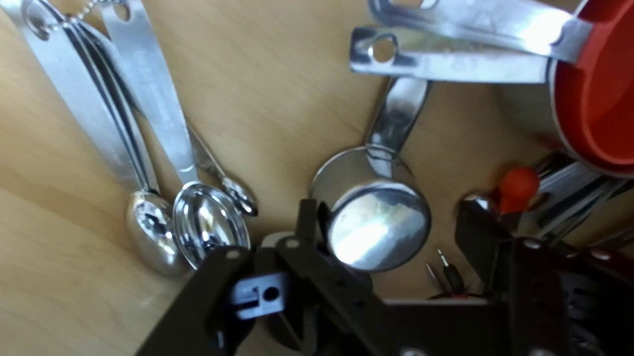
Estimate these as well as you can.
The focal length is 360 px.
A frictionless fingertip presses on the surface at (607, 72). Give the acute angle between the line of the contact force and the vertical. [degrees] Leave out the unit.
9
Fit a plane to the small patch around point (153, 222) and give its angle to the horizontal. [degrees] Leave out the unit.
10
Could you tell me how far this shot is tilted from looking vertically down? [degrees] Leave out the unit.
23
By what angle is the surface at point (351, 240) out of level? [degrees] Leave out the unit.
5
